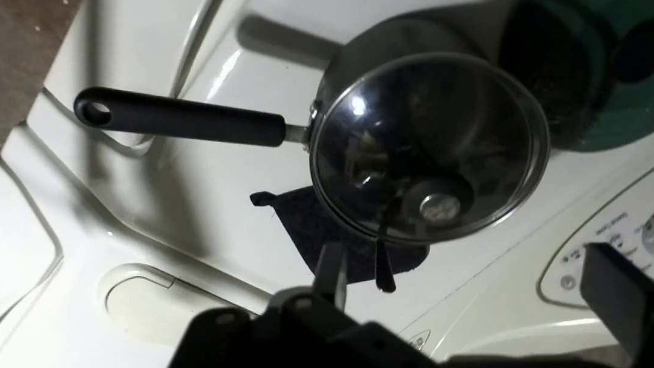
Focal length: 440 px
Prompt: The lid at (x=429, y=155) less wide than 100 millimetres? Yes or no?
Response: No

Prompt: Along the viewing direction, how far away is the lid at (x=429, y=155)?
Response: 36.0 centimetres

